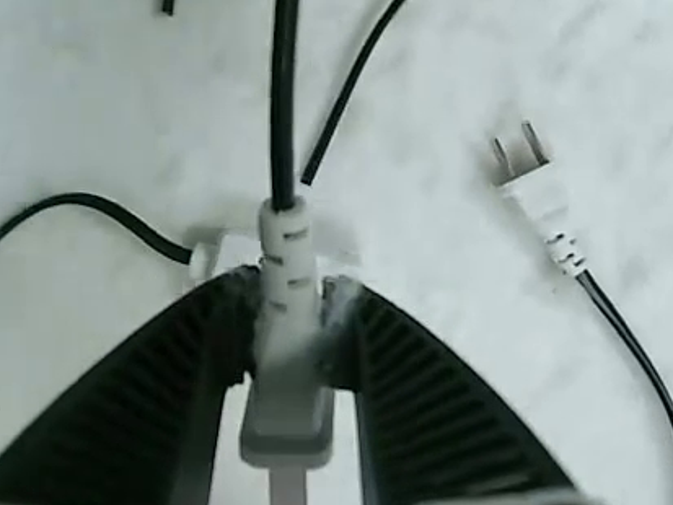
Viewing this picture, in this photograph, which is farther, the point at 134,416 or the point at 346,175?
the point at 346,175

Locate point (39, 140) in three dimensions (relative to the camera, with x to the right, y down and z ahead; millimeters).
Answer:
(-103, -39, 252)

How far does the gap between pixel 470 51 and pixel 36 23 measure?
0.151 metres

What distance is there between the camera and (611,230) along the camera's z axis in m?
0.257

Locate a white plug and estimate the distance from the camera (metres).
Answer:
(284, 373), 0.124 metres

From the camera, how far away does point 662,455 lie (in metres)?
0.259

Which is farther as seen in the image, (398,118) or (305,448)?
(398,118)

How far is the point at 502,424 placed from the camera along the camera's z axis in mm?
98

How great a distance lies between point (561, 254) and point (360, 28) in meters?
0.104

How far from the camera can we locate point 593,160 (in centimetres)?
25.6

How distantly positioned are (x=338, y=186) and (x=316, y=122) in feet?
0.077

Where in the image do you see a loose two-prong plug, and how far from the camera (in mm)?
[528, 186], 247 mm

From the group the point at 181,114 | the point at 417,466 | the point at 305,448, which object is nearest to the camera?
the point at 417,466

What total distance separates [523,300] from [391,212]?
2.16 inches

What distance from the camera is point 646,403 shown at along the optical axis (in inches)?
10.18

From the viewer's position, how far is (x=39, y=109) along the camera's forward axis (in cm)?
25.1

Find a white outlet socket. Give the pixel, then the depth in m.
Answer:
(219, 248), 0.252 m

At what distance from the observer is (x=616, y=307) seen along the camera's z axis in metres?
0.257

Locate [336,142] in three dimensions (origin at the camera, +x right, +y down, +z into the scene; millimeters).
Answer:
(0, -38, 254)

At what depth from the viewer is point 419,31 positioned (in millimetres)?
253
